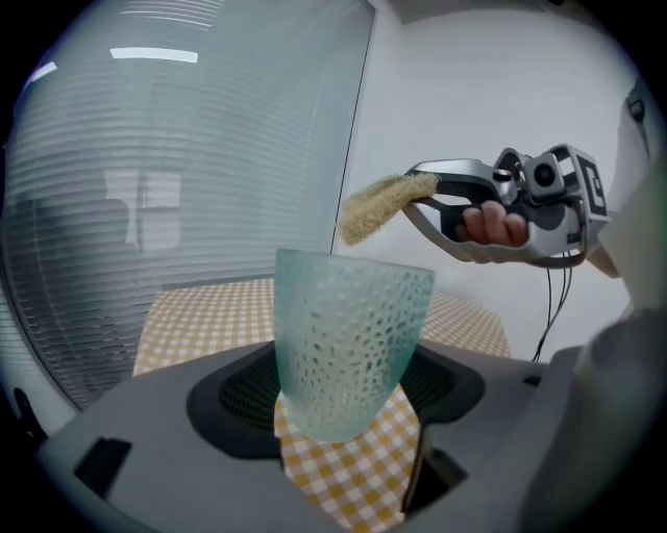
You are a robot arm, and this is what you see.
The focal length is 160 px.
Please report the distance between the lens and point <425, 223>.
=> It's 107 mm away.
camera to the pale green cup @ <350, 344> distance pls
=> Its depth is about 48 mm.
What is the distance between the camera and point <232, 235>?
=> Around 364 mm.
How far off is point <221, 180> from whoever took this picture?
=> Roughly 300 mm.
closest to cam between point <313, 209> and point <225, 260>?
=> Point <225, 260>, I think.
